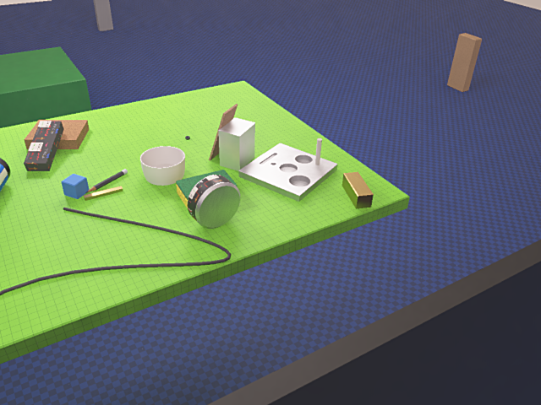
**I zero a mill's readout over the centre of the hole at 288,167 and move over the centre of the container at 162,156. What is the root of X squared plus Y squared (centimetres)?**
23.7

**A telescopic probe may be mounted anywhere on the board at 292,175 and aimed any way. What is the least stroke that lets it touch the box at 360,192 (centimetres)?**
3.6

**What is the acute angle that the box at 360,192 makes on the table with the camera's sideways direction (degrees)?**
78

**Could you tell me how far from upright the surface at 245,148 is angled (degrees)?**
0

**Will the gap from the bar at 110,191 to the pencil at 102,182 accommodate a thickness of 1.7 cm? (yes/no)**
No.

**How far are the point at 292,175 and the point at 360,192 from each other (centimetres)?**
13.9

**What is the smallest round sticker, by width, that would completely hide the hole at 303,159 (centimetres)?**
3.6

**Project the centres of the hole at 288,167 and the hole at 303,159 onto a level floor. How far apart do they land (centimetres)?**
4.7

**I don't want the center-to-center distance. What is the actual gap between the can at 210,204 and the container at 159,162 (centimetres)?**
12.5

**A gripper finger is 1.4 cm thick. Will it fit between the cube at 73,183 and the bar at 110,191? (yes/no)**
No.

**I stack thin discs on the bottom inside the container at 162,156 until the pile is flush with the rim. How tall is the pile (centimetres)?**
3.7

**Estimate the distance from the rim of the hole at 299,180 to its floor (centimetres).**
1.2

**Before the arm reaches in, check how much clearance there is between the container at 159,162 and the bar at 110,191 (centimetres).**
4.7

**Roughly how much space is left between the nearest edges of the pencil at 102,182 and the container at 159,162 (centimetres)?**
3.2

